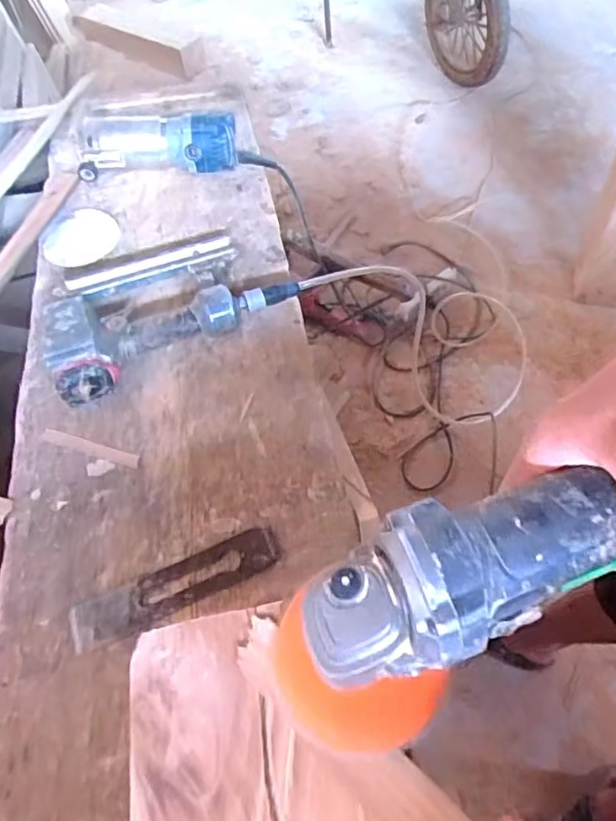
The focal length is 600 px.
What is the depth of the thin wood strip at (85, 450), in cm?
59.6
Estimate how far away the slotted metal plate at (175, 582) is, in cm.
51.7
